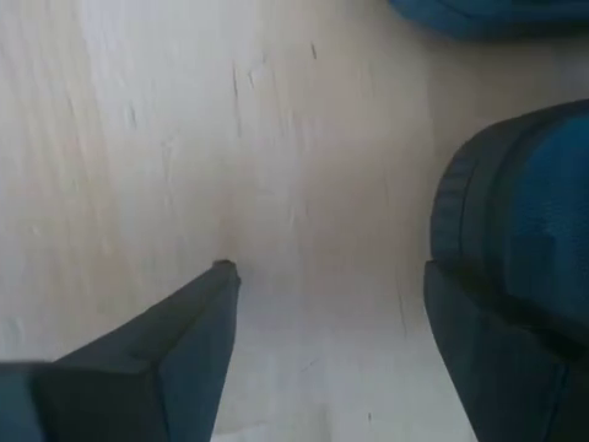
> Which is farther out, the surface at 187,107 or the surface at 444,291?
surface at 187,107
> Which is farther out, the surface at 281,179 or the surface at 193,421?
surface at 281,179
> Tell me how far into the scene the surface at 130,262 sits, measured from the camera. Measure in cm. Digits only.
11.1
